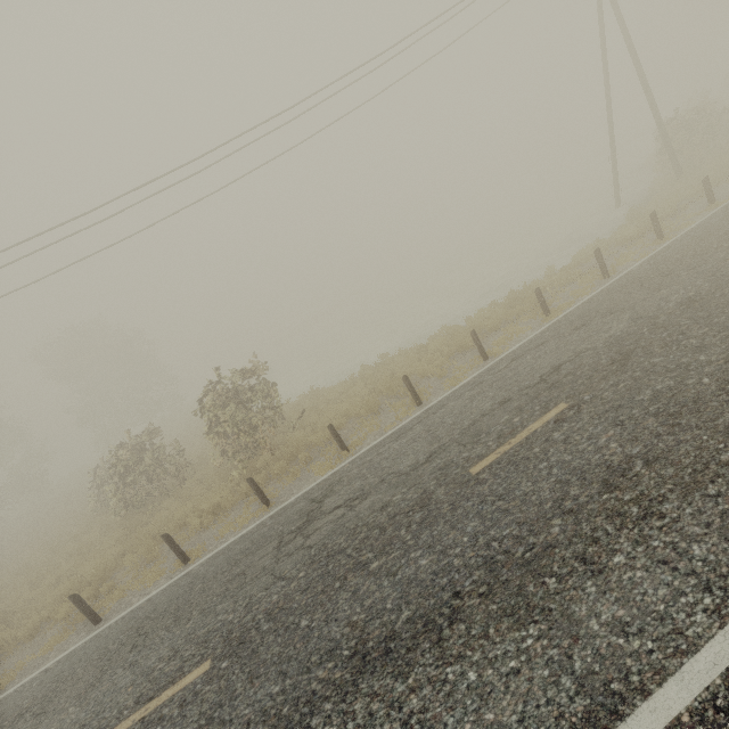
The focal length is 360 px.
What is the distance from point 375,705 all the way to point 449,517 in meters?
2.55

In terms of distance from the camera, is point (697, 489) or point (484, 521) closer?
point (697, 489)

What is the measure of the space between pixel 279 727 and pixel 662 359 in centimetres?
798

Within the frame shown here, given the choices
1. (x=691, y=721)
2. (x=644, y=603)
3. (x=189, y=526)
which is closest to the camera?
(x=691, y=721)

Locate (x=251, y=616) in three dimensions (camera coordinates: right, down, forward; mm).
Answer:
(-1913, 4259, 6152)

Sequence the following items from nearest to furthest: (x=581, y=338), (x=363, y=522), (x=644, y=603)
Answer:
(x=644, y=603), (x=363, y=522), (x=581, y=338)

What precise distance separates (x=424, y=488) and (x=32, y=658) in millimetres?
11473

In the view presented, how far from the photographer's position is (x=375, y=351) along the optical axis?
22141 millimetres

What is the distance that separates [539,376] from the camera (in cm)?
820

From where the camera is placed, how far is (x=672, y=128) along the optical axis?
19.1 m

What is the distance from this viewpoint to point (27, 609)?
12.5 metres

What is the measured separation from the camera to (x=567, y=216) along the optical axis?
94.1 ft

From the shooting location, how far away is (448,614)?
4.43 metres

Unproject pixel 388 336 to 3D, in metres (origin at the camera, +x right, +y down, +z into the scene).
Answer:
(1.62, -1.84, 24.08)

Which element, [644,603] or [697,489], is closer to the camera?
[644,603]

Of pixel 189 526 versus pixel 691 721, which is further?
pixel 189 526

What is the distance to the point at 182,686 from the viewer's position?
220 inches

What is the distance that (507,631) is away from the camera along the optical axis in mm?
3945

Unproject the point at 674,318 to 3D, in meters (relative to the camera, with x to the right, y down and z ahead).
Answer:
(6.31, -0.94, 7.41)
